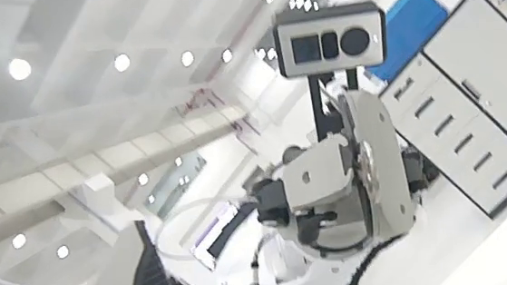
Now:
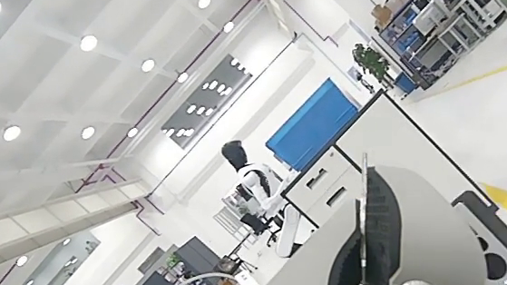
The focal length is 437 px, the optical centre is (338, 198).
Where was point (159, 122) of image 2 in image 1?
[250, 43]
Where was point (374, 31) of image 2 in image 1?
out of view
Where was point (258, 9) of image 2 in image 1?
out of view
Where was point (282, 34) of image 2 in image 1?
out of view
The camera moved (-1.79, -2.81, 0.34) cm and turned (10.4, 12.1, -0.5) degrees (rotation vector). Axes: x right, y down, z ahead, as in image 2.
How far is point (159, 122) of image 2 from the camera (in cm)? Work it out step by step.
Same point in image 1: (250, 43)
Lens distortion: small
With the camera's turn undone = (250, 43) rotated by (-10.4, -12.1, 0.5) degrees = (156, 120)
Parallax in x = 156 - 159 = -3 px, too small to triangulate
Estimated depth ≈ 708.6 cm
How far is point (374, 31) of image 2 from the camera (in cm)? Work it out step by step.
Same point in image 1: out of view, so can't triangulate
Estimated depth ≈ 668.6 cm
